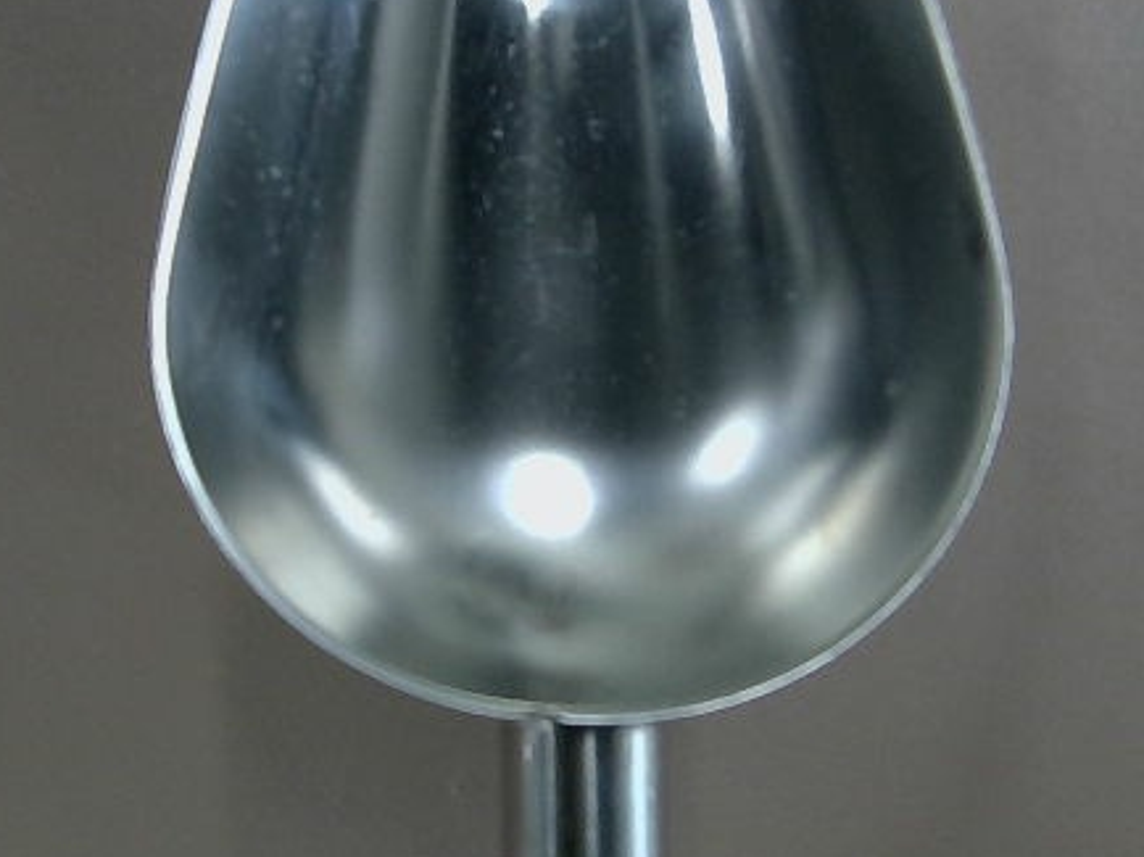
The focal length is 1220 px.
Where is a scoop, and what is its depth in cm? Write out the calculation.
Pixel: (581, 304)
Edges: (156, 384), (1005, 384)
Size in pixels = 1005 - 156 = 849 px
Real size: about 11.4 cm
Depth = focal length * real size / size in pixels = 1220 * 11.4 / 849 = 16.4 cm
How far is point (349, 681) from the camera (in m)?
0.259
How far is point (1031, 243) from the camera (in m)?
0.258
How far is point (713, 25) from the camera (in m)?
0.173
